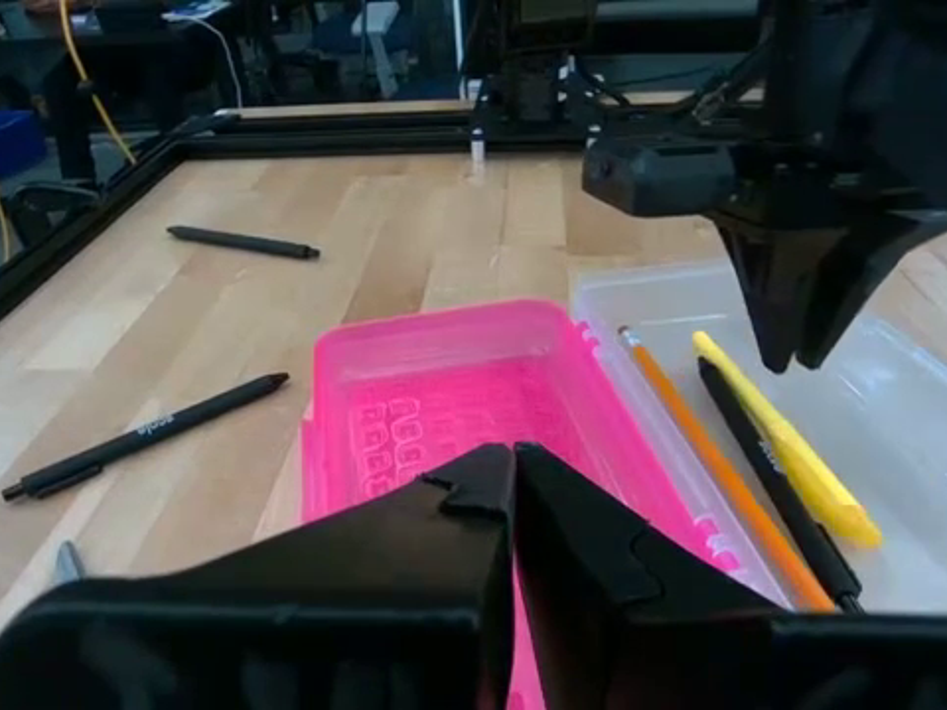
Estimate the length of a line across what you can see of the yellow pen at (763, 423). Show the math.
True size ≈ 12.5 cm
Endpoints: (693, 342), (868, 545)
Size in the image = √((868 - 693)² + (545 - 342)²) = 268 px
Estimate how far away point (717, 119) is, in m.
0.582
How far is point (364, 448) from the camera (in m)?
0.306
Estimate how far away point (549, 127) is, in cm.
59.5
